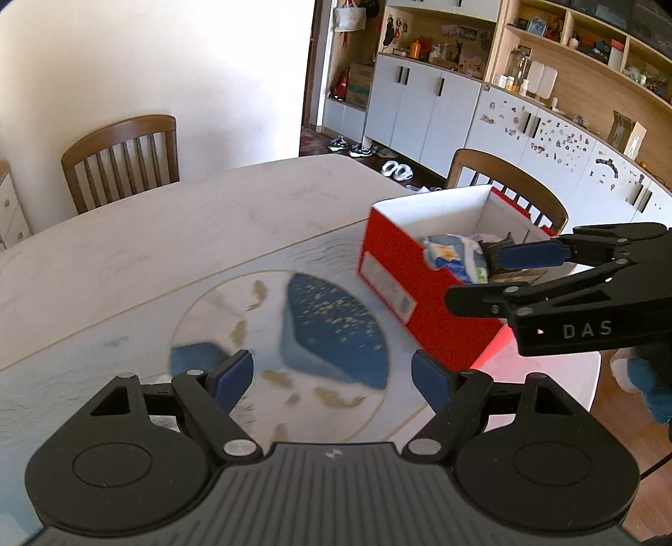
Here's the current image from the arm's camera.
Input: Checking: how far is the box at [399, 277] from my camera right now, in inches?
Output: 14.1 in.
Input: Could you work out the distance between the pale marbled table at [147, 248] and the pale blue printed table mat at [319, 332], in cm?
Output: 29.3 cm.
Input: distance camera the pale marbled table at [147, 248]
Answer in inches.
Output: 16.4 in.
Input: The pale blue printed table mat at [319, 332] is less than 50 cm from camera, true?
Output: Yes.
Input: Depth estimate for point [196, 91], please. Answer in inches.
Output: 37.6 in.
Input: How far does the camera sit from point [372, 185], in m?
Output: 0.641 m.
